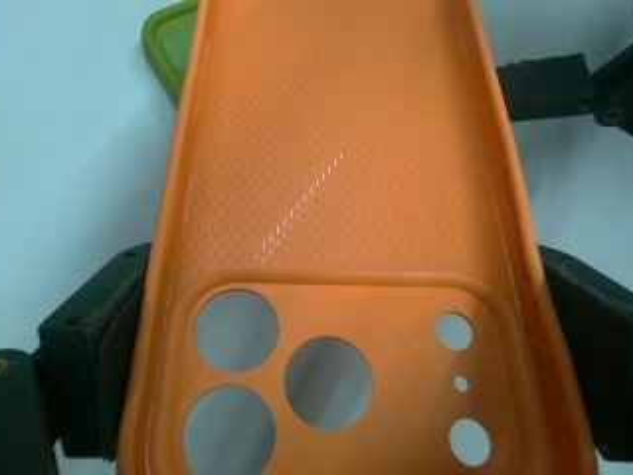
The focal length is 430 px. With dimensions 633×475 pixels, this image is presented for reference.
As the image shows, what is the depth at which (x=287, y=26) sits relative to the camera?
0.364ft

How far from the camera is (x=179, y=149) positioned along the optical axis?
0.081m

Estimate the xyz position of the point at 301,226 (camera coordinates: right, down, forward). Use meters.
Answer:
(-0.003, -0.002, 0.084)

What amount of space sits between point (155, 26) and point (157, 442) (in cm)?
18.1

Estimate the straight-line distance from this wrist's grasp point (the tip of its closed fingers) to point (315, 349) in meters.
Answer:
0.057

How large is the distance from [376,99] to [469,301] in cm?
5.1

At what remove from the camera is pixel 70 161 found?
172 mm

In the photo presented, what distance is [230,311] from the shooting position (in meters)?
0.159

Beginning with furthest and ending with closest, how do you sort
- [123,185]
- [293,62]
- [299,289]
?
[123,185] → [293,62] → [299,289]

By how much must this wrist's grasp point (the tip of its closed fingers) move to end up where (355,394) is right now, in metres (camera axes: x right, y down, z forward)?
(0.008, 0.050, 0.041)

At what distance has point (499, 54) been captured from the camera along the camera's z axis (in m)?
0.223

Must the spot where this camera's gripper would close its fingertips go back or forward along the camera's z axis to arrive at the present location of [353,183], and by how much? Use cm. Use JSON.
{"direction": "back", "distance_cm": 2.3}

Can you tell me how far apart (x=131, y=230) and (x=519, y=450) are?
0.480 feet

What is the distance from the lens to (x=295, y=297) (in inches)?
3.00

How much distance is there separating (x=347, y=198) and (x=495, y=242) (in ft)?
0.100

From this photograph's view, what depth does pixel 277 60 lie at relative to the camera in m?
0.104

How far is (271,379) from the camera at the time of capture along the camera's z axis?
0.230 feet

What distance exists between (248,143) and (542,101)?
0.346 ft

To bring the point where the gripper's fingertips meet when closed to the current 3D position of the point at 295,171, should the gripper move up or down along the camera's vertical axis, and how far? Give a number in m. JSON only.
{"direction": "up", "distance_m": 0.020}

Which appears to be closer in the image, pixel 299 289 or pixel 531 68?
pixel 299 289

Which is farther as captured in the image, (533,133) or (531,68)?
(533,133)

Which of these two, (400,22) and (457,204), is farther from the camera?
(400,22)

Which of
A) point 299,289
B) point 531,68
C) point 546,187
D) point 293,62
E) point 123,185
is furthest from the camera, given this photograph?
point 546,187

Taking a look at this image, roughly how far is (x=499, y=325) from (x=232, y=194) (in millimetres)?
56

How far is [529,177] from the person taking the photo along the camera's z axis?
0.197m

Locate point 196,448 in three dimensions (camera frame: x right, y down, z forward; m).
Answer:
(-0.040, 0.070, 0.141)

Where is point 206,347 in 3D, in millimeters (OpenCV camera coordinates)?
(-40, 40, 153)
